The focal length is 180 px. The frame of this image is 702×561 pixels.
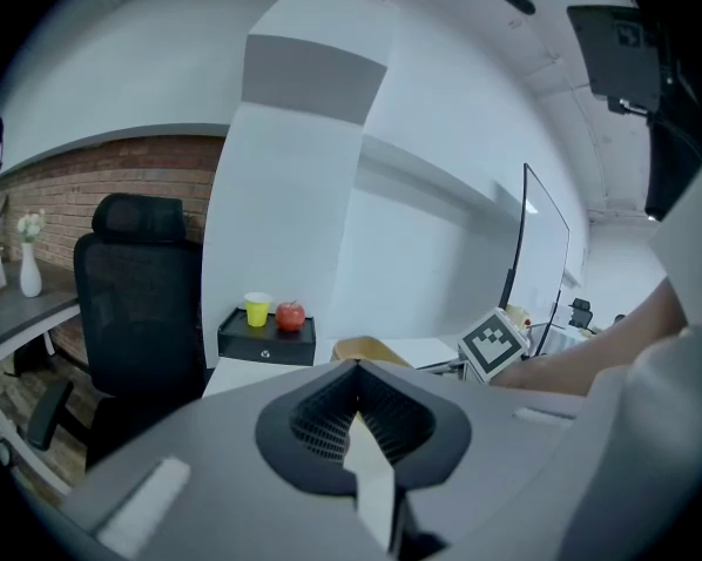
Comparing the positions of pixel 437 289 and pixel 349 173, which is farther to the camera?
pixel 437 289

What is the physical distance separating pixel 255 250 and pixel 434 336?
1048 millimetres

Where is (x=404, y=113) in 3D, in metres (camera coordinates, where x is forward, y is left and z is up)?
(0.499, -0.202, 0.640)

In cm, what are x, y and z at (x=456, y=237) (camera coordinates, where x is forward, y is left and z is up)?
(87.2, -58.2, 23.5)

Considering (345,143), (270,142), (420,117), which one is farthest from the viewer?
(420,117)

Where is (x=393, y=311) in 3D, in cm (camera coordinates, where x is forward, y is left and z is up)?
(86.7, -21.4, -15.8)

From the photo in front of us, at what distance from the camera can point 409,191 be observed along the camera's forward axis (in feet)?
2.419

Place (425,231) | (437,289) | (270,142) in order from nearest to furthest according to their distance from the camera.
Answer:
(270,142) → (425,231) → (437,289)

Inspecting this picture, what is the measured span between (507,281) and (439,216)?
1.539ft

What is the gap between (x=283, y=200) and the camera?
462mm

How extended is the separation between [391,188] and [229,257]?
68.4cm

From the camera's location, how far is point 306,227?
19.58 inches

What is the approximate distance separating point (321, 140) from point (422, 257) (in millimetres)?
673

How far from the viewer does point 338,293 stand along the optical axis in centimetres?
76.5

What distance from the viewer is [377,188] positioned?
69.7cm

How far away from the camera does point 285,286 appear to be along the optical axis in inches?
20.51

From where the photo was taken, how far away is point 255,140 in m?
0.395

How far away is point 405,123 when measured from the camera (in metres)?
0.512

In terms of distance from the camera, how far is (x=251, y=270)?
484 millimetres

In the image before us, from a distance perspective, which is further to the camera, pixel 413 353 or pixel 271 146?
pixel 413 353

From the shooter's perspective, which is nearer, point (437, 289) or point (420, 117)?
point (420, 117)

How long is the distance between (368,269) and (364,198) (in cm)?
30.5

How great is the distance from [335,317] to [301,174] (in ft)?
1.918
